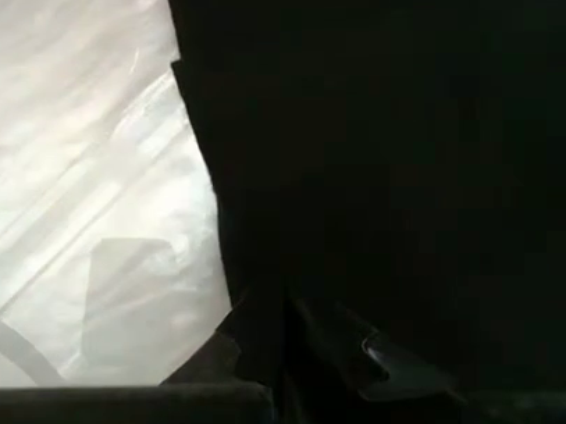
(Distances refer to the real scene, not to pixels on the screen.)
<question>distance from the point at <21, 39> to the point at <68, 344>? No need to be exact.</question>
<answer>Just about 10cm.</answer>
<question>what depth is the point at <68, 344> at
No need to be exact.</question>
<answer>Depth: 14cm.</answer>
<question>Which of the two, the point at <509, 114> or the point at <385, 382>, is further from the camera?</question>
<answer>Probably the point at <509, 114>.</answer>
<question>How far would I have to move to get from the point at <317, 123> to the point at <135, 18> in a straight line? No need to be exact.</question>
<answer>I get 7cm.</answer>
